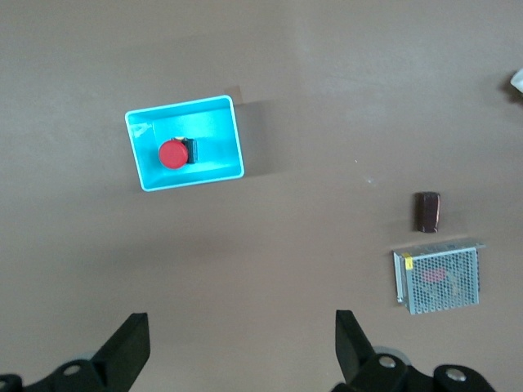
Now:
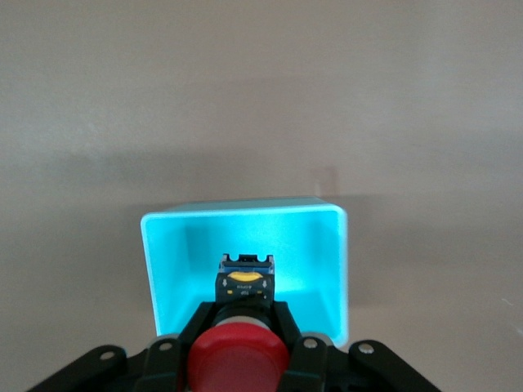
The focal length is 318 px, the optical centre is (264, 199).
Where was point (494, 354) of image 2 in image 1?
[355, 197]
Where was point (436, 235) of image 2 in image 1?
[306, 122]
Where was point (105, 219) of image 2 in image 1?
[106, 133]
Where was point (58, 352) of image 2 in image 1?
[85, 226]
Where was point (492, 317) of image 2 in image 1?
[349, 172]
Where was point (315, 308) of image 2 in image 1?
[235, 170]
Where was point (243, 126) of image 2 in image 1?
[182, 66]
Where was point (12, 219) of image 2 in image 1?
[50, 139]
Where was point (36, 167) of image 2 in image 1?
[62, 104]
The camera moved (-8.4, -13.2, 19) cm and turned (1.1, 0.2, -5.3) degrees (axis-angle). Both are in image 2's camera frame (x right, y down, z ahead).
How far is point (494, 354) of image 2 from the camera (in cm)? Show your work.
Match in image 1: (355, 197)
Lens distortion: small
Without the rotation = (355, 197) rotated by (-1.1, -0.2, 5.3) degrees = (353, 211)
Disparity in y = 211 − 354 = -143 px
Pixels from centre = 211 − 199 = 12 px
Depth = (focal length × move down − pixels from centre × move ahead) / disparity = (318 × (-13.2) − 12 × 19) / (-143) = (-4197.6 − 228) / (-143) = -4425.6 / (-143) = 30.9 cm
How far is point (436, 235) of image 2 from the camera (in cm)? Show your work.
Match in image 1: (306, 122)
Lens distortion: small
Without the rotation = (306, 122) rotated by (-1.1, -0.2, 5.3) degrees = (311, 133)
Disparity in x = 311 − 436 = -125 px
Pixels from centre = 311 − 264 = 47 px
Depth = (focal length × move right − pixels from centre × move ahead) / disparity = (318 × (-8.4) − 47 × 19) / (-125) = (-2671.2 − 893) / (-125) = -3564.2 / (-125) = 28.5 cm
